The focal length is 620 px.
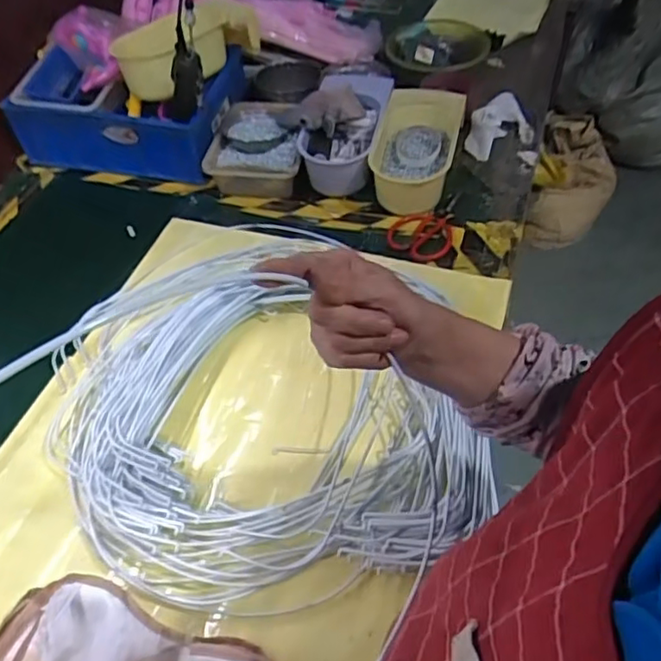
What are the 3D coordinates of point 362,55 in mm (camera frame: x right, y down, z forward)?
(69, -587, 1322)

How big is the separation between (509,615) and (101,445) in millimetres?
590

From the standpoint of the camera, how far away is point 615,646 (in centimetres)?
21.9

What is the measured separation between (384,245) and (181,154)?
16.92 inches

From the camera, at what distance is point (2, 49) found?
122.7cm

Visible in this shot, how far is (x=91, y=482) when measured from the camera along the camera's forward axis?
0.730m

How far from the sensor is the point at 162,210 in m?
1.164

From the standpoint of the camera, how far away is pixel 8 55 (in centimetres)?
124.1

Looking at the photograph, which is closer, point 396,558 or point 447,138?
point 396,558

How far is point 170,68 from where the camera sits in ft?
3.522

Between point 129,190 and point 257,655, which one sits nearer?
point 257,655

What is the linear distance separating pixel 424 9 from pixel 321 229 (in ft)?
2.506

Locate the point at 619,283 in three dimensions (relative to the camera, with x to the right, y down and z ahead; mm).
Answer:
(882, -144, 1890)

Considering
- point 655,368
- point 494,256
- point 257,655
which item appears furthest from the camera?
point 494,256

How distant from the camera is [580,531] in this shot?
28.0cm

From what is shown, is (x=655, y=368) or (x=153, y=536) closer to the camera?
(x=655, y=368)

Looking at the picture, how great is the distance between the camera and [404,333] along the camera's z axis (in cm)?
41.3

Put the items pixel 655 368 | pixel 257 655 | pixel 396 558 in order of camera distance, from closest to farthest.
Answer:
pixel 655 368, pixel 257 655, pixel 396 558

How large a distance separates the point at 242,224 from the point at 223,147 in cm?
17.1

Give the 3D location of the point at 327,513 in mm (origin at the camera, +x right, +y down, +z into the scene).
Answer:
(-3, 208, 706)

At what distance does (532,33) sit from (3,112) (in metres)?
1.147

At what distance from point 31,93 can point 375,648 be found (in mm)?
1124

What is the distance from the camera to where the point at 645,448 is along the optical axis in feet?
0.891
